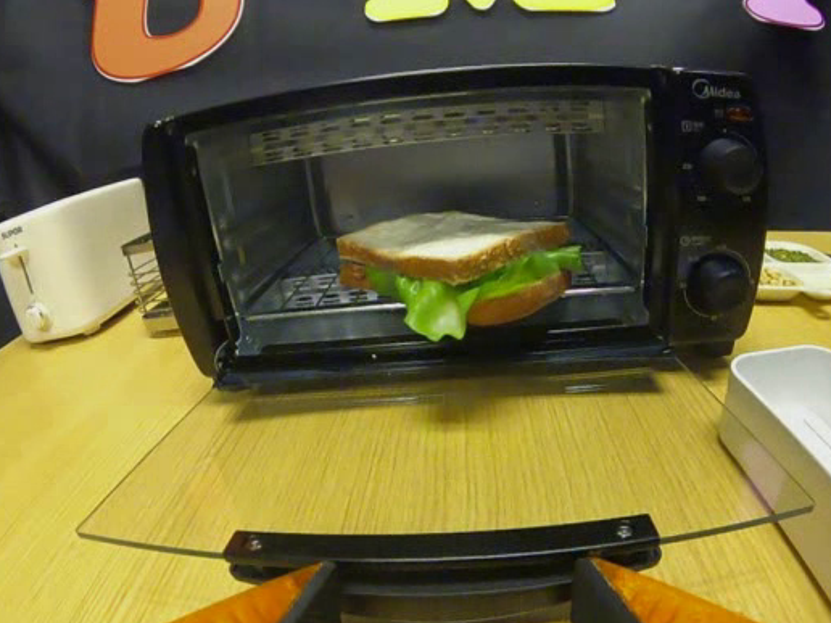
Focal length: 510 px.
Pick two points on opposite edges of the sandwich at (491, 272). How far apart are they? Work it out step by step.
Physical span: about 13.6 cm
Edges: (340, 281), (581, 268)
Span in pixels = sqrt((581 - 340)^2 + (281 - 268)^2) = 241 px
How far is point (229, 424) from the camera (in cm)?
27.3
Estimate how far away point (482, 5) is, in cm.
50.2
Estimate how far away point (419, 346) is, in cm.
27.8
